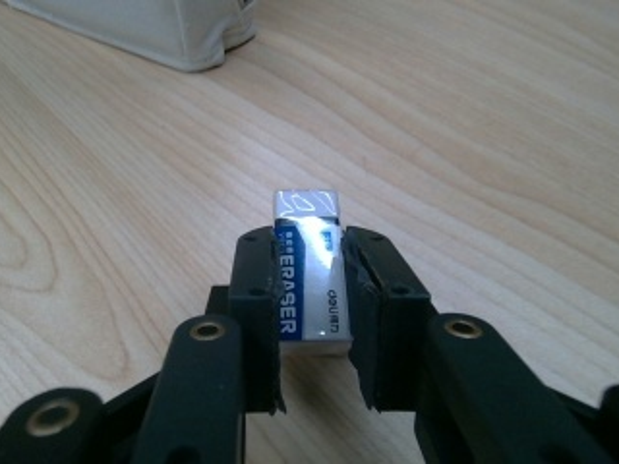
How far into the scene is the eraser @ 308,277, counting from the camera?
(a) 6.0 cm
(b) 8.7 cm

b

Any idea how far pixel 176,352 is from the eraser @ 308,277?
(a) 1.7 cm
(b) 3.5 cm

b

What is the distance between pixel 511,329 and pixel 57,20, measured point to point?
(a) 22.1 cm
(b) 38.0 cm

a

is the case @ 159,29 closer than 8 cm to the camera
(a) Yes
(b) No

b

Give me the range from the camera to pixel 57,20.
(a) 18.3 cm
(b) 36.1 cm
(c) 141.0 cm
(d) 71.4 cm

a

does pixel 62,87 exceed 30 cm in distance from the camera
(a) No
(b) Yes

a

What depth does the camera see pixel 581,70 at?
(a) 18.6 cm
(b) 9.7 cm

a

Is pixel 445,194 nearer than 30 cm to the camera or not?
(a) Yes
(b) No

a

